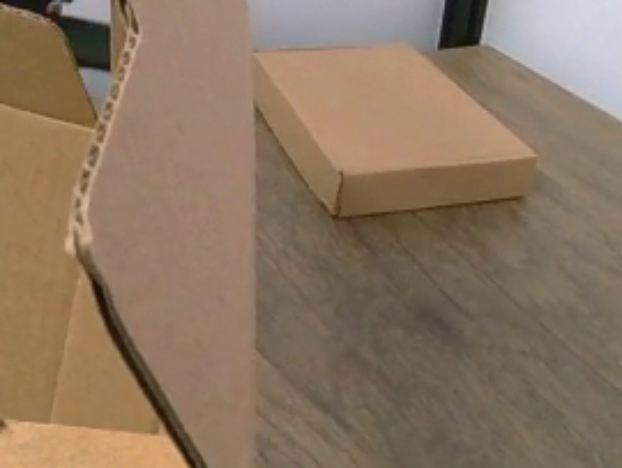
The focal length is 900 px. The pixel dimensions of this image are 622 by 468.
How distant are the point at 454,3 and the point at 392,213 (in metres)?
0.383

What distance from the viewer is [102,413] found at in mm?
229

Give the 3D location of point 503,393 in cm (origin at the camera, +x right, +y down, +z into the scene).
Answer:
(9.0, 7.5, 43.5)

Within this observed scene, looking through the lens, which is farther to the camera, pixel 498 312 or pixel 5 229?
pixel 498 312

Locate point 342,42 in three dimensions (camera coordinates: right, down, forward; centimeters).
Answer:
(2.8, -17.9, 85.2)

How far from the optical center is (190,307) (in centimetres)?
8.7

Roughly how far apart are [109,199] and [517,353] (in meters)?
0.408

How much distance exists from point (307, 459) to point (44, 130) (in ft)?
0.759

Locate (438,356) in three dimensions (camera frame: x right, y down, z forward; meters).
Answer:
(0.063, 0.061, 0.454)

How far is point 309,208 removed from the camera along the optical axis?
0.567 metres

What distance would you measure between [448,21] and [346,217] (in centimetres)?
40.0

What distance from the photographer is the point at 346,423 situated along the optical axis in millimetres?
408

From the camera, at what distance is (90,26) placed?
0.226 metres

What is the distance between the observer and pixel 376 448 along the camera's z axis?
0.395m

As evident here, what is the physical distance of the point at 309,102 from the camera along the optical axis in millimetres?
628

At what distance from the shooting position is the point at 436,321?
47.9 cm

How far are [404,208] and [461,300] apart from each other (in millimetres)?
93

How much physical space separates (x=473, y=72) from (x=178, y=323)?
73.4cm

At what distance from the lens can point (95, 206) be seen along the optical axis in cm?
7.4

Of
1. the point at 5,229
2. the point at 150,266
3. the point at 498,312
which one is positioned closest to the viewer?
the point at 150,266

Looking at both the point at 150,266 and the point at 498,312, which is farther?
the point at 498,312

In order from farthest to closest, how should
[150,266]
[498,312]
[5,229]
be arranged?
1. [498,312]
2. [5,229]
3. [150,266]
